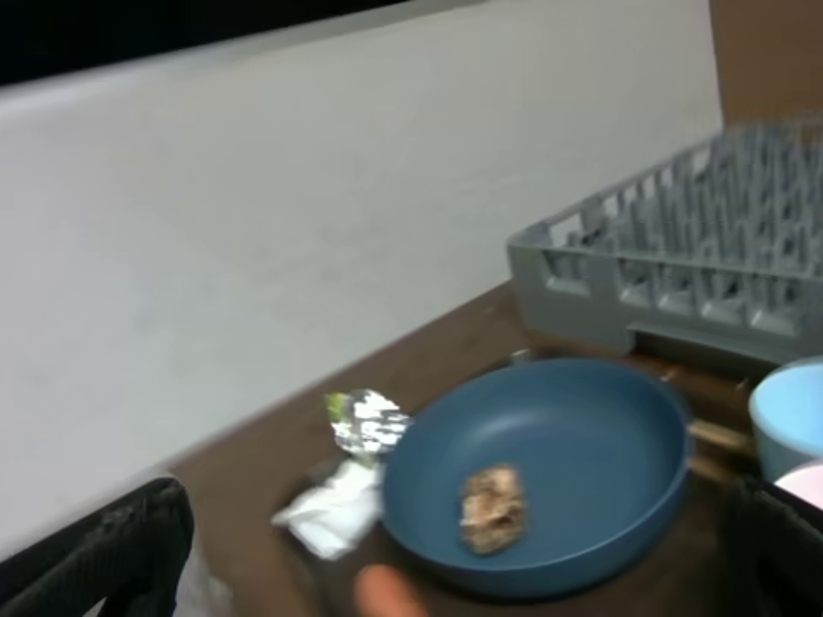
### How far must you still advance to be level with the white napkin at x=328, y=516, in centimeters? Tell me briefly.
22.2 centimeters in the pointing direction.

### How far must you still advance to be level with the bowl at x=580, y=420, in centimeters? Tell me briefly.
27.1 centimeters in the pointing direction.

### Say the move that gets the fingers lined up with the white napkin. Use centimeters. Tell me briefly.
9.2 centimeters to the left and 23.7 centimeters down.

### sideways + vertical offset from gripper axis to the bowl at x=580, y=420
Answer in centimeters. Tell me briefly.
It's 9.4 centimeters to the right and 18.9 centimeters down.

